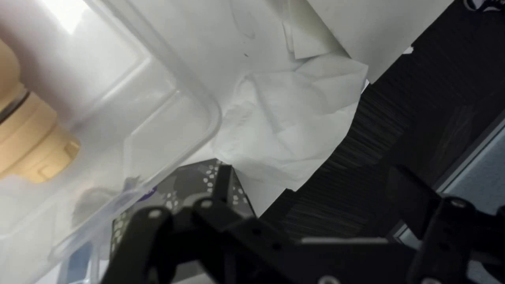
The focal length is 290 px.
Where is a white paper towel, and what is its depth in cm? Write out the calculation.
Pixel: (292, 109)
Endpoints: (234, 94), (345, 134)
Size in pixels = √((345 - 234)² + (134 - 94)²) = 118 px
True size ≈ 11.2 cm
Distance from the camera = focal length · true size / size in pixels = 290 · 11.2 / 118 = 27.5 cm
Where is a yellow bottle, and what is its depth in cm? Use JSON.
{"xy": [39, 147], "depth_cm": 17.6}
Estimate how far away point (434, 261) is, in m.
0.076
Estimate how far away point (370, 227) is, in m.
1.981
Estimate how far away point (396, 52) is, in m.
0.253
